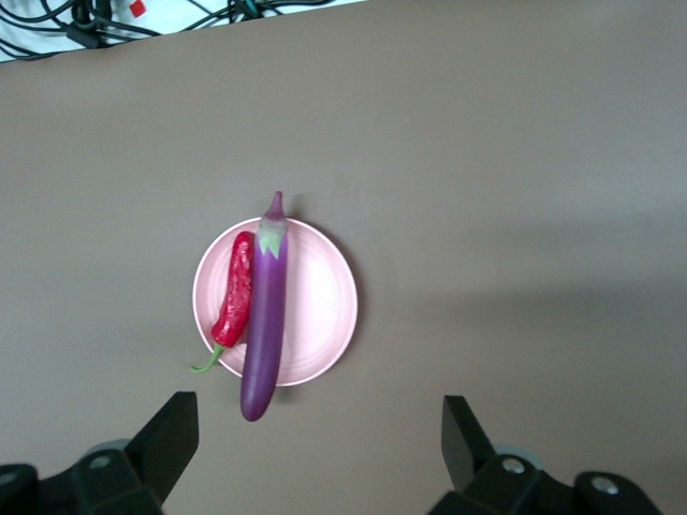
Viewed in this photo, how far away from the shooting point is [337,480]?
1.664 feet

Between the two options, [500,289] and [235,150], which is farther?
[235,150]

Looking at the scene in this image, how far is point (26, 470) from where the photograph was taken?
10.0 centimetres

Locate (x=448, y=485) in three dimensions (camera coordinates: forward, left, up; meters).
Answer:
(0.483, -0.118, -0.262)

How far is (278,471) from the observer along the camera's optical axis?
52.1 centimetres

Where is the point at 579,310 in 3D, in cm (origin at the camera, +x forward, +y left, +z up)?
(44.7, -25.1, -5.2)

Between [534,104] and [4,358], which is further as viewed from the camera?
[4,358]

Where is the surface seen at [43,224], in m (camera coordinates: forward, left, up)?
(0.557, 0.410, 0.050)

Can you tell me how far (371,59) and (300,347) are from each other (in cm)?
34.3

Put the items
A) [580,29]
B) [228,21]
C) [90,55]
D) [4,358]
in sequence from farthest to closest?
[4,358] > [90,55] > [228,21] > [580,29]

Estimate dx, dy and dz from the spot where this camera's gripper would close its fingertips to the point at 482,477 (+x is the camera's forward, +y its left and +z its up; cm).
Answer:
(-6.4, -4.3, 1.0)

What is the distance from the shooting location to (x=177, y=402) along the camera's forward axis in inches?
5.46

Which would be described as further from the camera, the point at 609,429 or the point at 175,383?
the point at 175,383

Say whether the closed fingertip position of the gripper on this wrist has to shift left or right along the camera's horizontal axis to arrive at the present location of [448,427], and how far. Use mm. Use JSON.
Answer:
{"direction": "right", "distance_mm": 45}

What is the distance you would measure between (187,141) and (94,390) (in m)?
0.358

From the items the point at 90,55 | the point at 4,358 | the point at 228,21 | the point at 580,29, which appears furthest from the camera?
the point at 4,358

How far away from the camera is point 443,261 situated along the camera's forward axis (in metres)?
0.469

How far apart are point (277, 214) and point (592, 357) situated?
0.374m

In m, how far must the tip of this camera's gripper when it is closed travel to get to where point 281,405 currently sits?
0.375

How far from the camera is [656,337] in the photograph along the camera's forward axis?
43.5 centimetres

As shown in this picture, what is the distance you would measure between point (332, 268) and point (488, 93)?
25.8cm

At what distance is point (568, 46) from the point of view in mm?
432

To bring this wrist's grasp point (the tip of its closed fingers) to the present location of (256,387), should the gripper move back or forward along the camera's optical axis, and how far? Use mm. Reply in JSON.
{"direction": "forward", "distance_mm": 289}

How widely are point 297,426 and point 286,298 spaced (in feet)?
0.526

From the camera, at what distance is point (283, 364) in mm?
502

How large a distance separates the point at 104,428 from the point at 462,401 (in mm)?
586

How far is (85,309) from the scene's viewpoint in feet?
1.820
